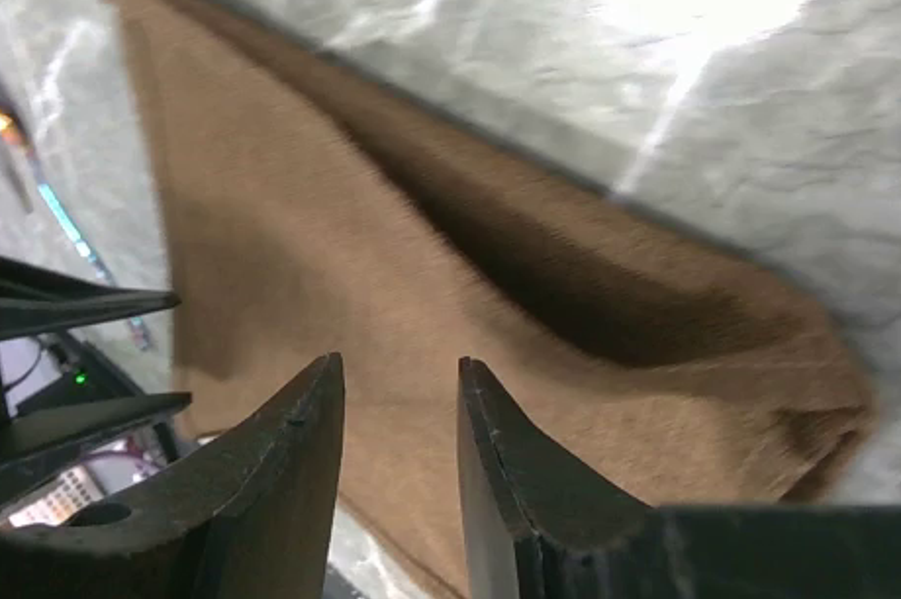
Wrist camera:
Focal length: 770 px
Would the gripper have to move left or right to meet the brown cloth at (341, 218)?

left

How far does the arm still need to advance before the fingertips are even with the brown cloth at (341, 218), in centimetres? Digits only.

7.3

